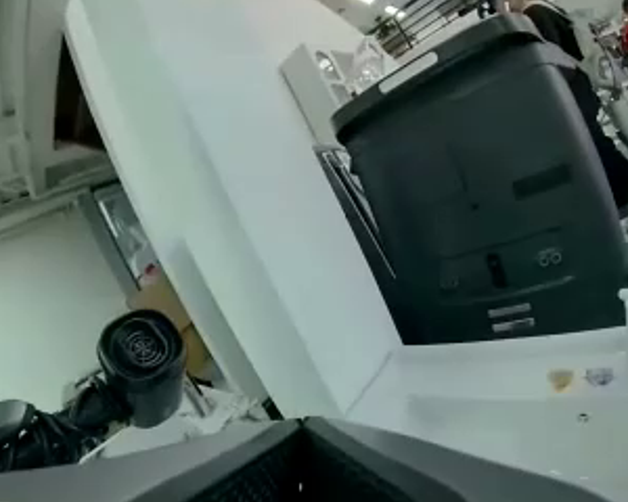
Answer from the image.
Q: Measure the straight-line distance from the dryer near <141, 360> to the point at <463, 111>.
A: 703 millimetres
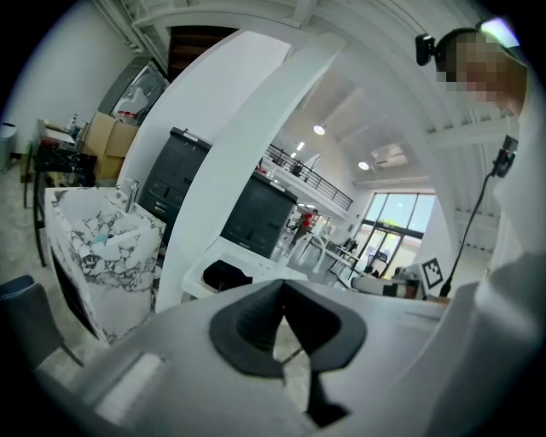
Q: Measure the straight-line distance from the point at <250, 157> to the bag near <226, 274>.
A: 536 millimetres
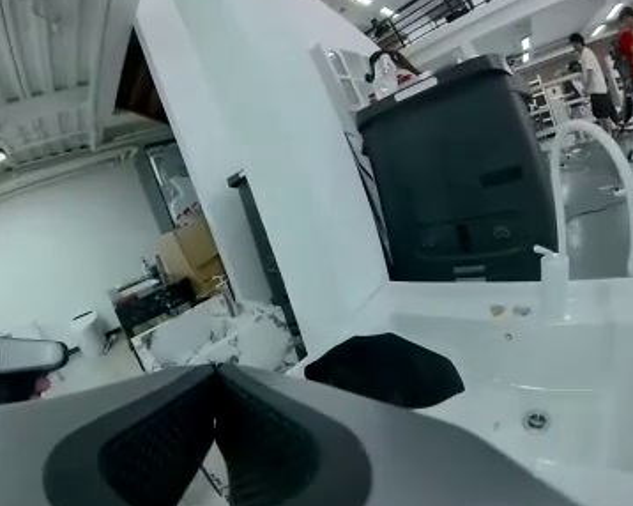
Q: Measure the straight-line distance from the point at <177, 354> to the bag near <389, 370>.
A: 913 millimetres
